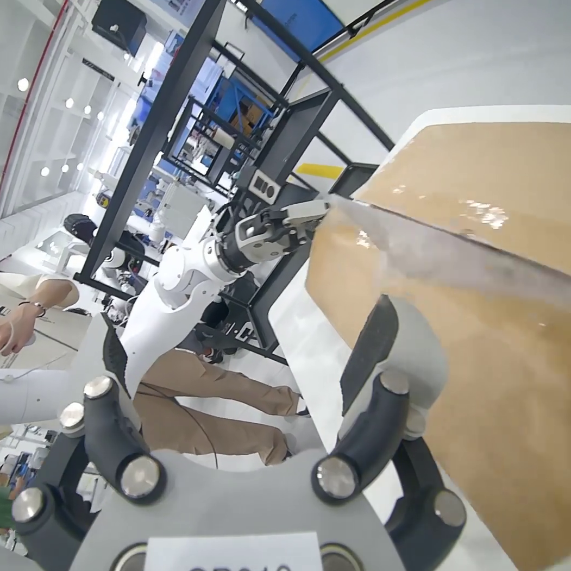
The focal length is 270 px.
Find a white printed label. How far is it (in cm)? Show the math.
Pixel: (276, 552)
Opposite edges: (147, 553), (319, 553)
Size in pixels = 319 - 147 = 172 px
True size: about 3.0 cm
Depth = focal length * true size / size in pixels = 270 * 3.0 / 172 = 4.7 cm
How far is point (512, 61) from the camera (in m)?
0.939
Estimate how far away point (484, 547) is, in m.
0.229
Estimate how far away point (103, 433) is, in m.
0.066
